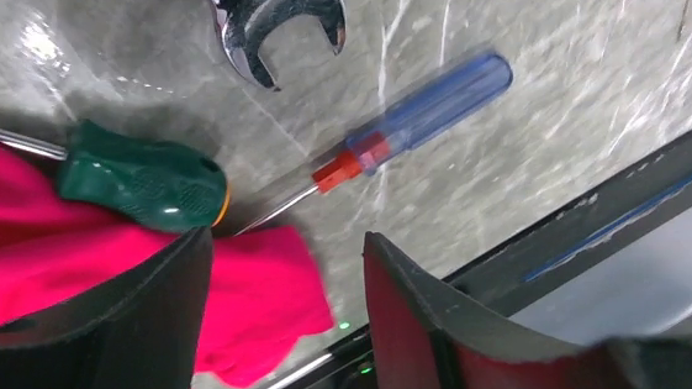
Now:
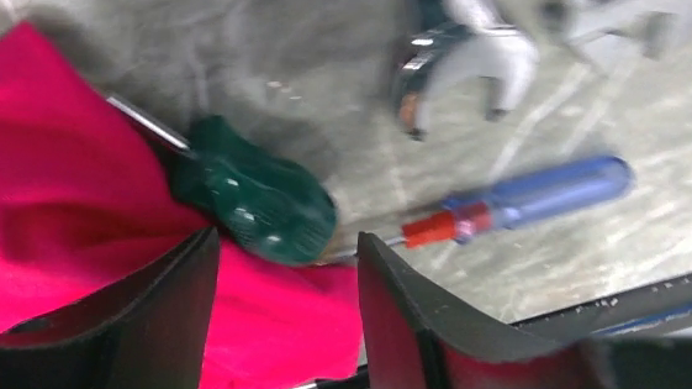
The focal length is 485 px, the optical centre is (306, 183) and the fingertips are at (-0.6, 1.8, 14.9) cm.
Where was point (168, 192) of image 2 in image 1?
[54, 194]
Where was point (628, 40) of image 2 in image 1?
out of view
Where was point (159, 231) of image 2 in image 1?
[57, 229]
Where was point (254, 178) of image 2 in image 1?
[124, 161]
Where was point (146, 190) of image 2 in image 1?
[31, 197]
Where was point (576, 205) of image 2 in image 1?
[469, 110]
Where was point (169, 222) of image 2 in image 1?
[64, 220]
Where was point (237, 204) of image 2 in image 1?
[115, 187]
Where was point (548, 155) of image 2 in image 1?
[425, 70]
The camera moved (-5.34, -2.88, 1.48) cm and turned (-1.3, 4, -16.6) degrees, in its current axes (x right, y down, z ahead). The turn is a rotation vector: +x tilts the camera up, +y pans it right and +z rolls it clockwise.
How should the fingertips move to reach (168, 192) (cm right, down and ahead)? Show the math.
Same point in image 1: (54, 194)
Lens distortion: small
With the camera's turn undone = (54, 194) rotated by (1.3, -4, 16.6) degrees = (19, 103)
Disparity in x = 19 - 168 = -149 px
Pixels from centre = 19 - 306 = -287 px
Depth = (focal length × move right - pixels from centre × move ahead) / disparity = (485 × (-5.34) - (-287) × 1.48) / (-149) = (-2589.9 - (-424.76)) / (-149) = -2165.14 / (-149) = 14.5 cm
Right of the camera = (x - centre x) × depth / focal length = (168 - 306) × 14.5 / 485 = -4.1 cm
Down from the camera = (y - centre y) × depth / focal length = (192 - 183) × 14.5 / 485 = 0.3 cm
Offset = (right, down, depth) - fingertips = (-4.1, 0.3, 14.5) - (-0.6, 1.8, 14.9) = (-3.5, -1.5, -0.4) cm
If I closed now, would that point be between the fingertips? maybe
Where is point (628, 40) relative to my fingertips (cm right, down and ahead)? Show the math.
Same point in image 1: out of view, so can't triangulate
Depth ≈ 15.2 cm
Right of the camera ≈ 10.2 cm
Down from the camera ≈ -4.6 cm
Offset = (right, down, depth) - fingertips = (10.2, -4.6, 15.2) - (-0.6, 1.8, 14.9) = (10.8, -6.4, 0.3) cm
If I closed now, would that point be between the fingertips? no
